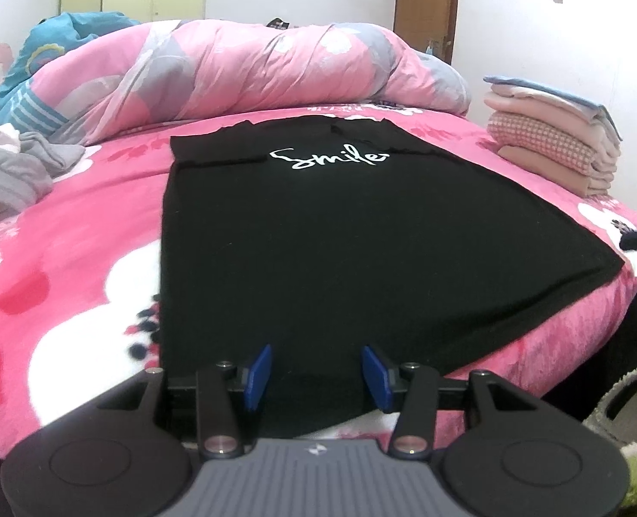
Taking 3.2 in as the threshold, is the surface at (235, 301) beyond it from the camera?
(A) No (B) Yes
(B)
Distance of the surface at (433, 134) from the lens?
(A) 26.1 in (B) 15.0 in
(A)
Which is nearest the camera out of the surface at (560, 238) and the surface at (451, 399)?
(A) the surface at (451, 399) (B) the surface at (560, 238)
(A)
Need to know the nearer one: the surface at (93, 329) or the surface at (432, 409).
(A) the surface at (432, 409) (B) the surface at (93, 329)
(A)
